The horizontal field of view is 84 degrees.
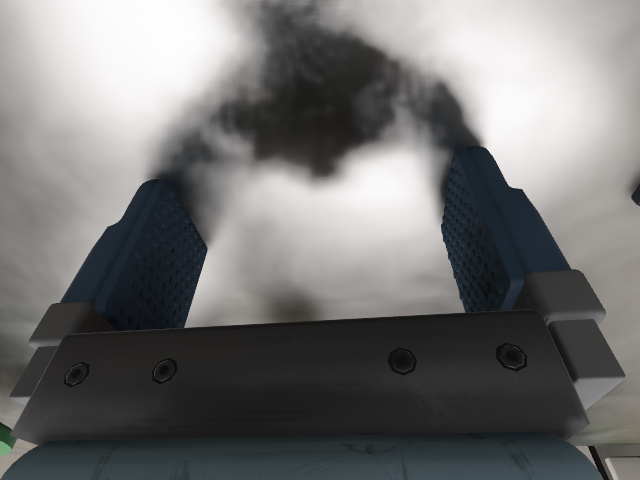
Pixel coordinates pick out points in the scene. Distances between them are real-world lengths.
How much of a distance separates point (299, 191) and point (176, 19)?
60 millimetres

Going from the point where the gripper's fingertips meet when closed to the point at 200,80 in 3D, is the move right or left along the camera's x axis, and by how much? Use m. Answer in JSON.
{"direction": "left", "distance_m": 0.030}

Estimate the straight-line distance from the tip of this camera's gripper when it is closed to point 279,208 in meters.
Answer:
0.013

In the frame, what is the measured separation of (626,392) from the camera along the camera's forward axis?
0.859ft

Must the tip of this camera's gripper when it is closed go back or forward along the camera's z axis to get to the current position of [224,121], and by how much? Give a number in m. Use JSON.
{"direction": "back", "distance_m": 0.024}

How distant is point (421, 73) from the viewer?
0.095m

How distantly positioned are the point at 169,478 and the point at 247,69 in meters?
0.091

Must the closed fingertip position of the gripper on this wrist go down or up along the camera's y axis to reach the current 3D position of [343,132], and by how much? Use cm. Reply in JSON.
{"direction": "up", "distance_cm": 2.0}

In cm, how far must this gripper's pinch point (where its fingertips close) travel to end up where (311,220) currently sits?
0.8

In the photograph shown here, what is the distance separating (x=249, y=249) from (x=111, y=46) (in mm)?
83

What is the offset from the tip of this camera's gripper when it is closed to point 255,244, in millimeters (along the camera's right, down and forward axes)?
(-24, 15, 17)

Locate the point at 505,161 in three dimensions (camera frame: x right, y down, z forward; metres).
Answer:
(0.060, -0.025, 0.115)

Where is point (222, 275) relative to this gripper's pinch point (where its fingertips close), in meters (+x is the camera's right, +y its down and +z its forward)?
(-0.042, 0.029, 0.033)

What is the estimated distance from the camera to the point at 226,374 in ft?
0.209

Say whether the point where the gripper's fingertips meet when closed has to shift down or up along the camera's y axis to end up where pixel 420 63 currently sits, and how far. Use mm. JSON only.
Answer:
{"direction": "up", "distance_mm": 34}

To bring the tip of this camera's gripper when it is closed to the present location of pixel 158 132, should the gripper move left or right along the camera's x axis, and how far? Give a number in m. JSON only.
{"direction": "left", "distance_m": 0.047}

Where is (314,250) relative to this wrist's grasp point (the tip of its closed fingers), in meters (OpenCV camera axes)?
(0.000, 0.017, 0.019)

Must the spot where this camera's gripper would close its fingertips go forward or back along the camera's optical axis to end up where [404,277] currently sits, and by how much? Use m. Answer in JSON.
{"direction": "forward", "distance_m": 0.032}

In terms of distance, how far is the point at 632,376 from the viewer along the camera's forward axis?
0.240 metres

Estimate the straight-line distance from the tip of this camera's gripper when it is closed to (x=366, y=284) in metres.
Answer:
0.055
